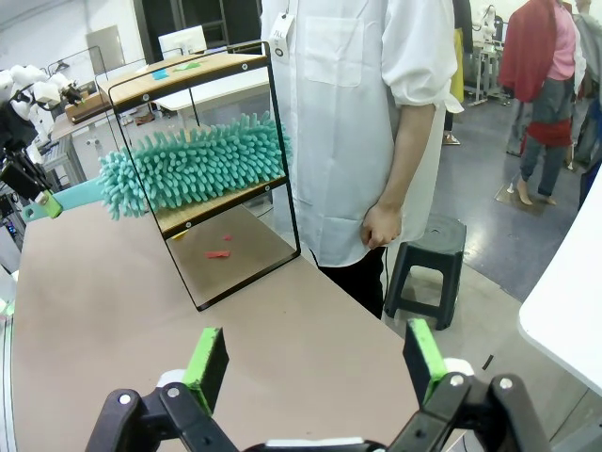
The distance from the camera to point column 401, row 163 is 24.7 inches.
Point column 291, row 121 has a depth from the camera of 27.9 inches.
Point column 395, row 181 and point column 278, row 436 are 20.2 inches apart.
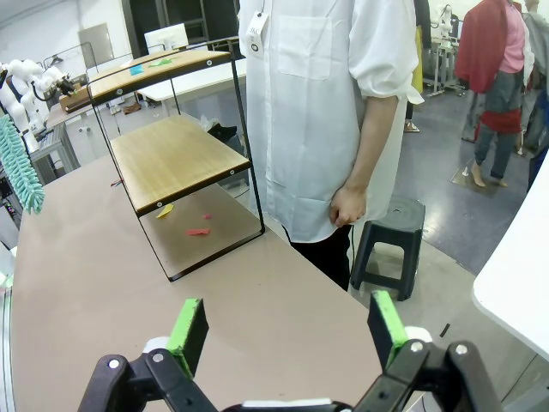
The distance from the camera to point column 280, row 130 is 27.4 inches.
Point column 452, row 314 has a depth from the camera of 50.1 inches.
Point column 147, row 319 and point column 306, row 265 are 11.3 inches apart.
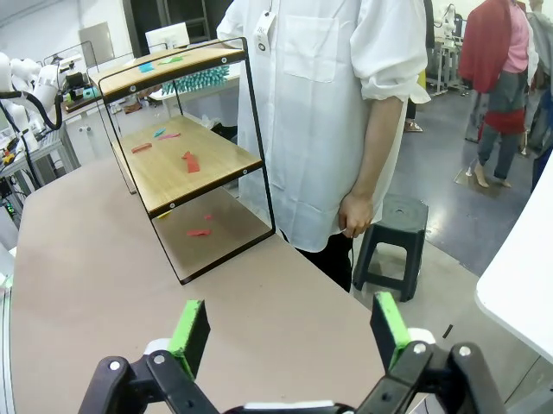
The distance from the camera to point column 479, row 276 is 56.0 inches.
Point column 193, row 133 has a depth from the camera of 25.6 inches.
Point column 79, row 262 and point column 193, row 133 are 15.3 inches apart.
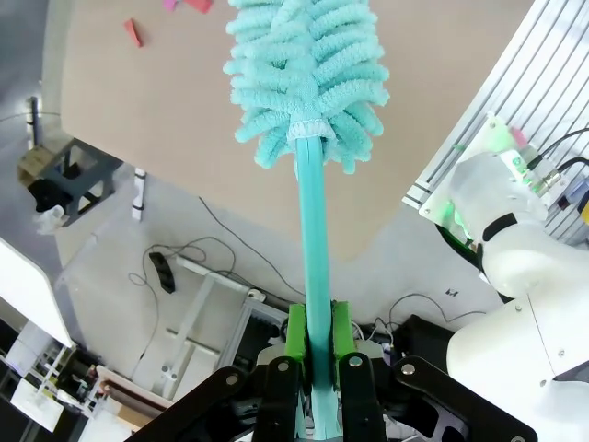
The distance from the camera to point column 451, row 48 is 13.0 inches.
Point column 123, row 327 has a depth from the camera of 114.2 inches.
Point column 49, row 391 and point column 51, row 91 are 176.4 inches apart.
